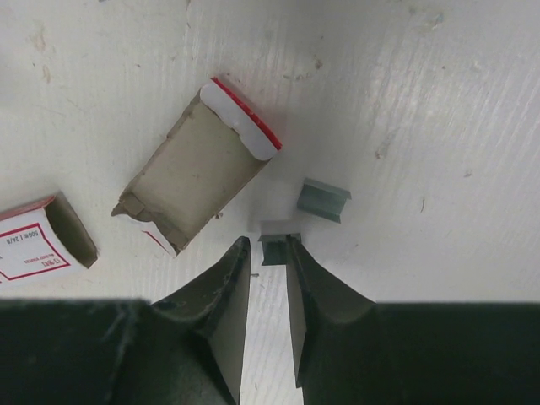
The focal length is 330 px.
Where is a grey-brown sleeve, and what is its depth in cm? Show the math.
Position in the image: (199, 174)
Opposite edges: (164, 142), (227, 203)
Size in pixels = √((227 - 164)² + (203 - 142)²) = 88 px
Physical size ≈ 3.9 cm
Distance = focal length × physical size / size in pixels = 330 × 3.9 / 88 = 14.6 cm
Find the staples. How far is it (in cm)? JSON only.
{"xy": [275, 237], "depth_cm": 15.6}
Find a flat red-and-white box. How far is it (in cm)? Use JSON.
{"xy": [34, 245], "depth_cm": 15.8}
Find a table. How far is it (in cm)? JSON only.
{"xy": [439, 102], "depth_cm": 12.3}
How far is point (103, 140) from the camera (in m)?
0.148
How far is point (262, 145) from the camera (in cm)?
13.0
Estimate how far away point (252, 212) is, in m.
0.152
